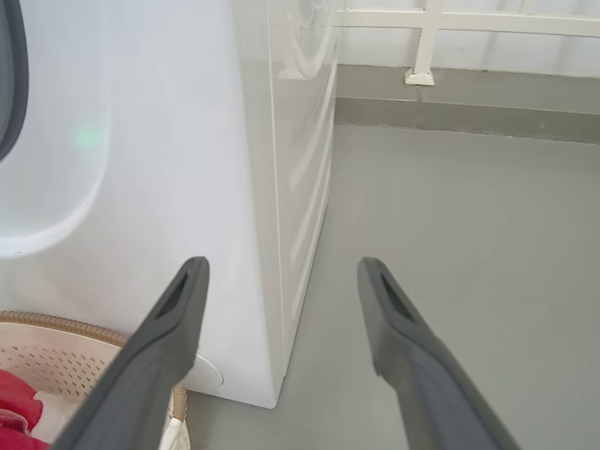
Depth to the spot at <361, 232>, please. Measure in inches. 24.7
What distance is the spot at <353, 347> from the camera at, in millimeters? 476
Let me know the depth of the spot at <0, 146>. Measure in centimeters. 23.4
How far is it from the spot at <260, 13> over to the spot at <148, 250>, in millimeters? 167
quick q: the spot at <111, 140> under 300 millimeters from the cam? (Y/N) Y.
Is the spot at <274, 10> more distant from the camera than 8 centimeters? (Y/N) Y.
